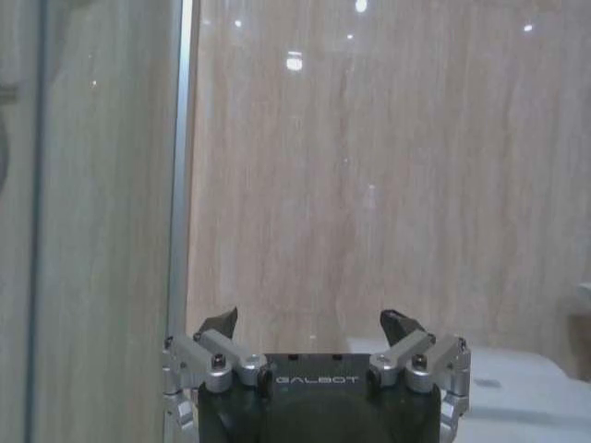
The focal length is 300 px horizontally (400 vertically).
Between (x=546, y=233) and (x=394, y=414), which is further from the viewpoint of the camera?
(x=546, y=233)

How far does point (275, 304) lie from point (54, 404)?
512 mm

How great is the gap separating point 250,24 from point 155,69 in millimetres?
227

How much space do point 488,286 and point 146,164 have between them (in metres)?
0.798

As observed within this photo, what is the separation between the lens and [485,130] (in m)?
0.695

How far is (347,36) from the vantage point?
2.273 ft

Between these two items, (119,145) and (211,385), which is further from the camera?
(119,145)

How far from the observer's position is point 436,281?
0.688m

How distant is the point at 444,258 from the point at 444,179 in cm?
13.8

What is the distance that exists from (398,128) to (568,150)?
39.8 cm

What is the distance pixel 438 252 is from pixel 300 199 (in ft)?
1.085

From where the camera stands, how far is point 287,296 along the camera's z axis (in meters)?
0.673

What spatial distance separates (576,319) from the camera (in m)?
0.674

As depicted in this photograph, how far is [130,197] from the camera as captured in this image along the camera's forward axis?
658mm

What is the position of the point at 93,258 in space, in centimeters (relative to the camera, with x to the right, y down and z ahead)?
(-45.3, 5.5, 66.3)

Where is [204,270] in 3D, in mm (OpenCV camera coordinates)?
(-209, 76, 669)

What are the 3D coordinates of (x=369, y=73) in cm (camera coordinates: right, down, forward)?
(16.6, -26.5, 69.4)

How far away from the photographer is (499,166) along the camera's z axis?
693mm

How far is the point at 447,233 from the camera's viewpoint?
69.1 centimetres

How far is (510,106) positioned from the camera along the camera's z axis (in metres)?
0.696
